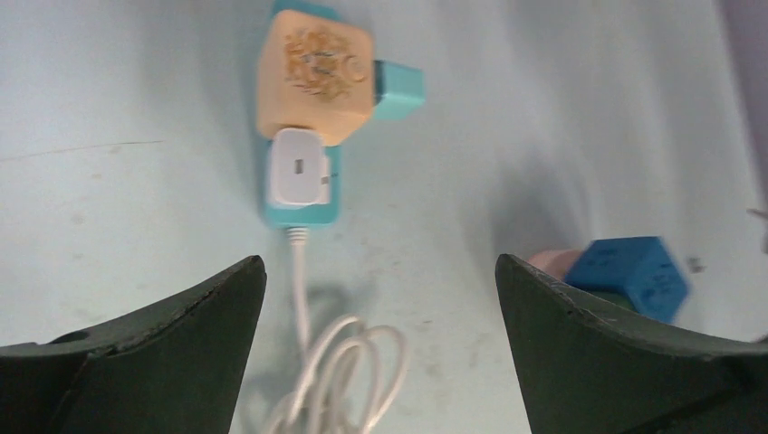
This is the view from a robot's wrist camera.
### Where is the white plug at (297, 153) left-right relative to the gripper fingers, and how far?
0.047 m to the left

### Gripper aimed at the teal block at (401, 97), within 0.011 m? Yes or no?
No

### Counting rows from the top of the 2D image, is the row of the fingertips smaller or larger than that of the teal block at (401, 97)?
Larger

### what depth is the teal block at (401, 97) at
Approximately 0.251 m

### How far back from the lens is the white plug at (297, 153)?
Approximately 0.217 m

